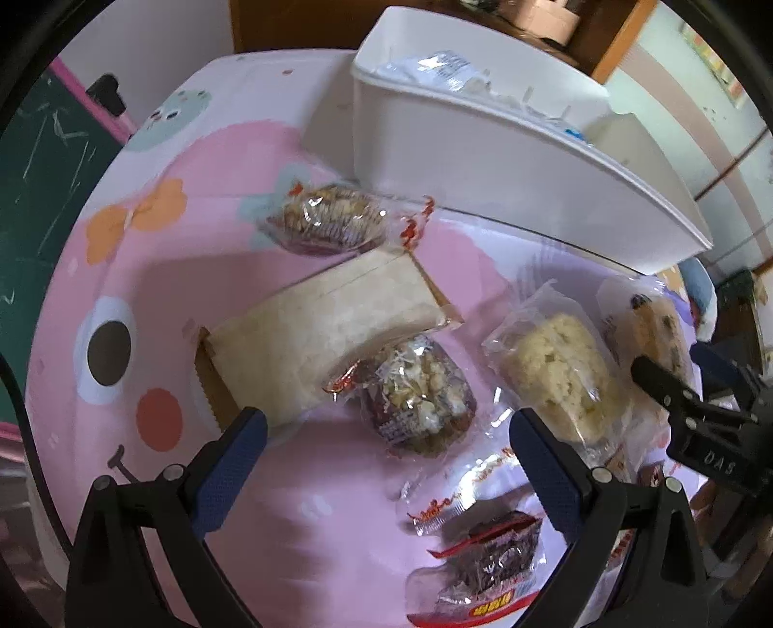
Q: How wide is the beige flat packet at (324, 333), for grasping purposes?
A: 4.6 centimeters
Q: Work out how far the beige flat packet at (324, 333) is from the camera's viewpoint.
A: 13.1 centimeters
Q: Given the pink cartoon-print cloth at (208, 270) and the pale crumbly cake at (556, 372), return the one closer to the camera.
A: the pale crumbly cake
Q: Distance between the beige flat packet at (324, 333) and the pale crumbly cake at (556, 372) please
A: 11.1 centimeters
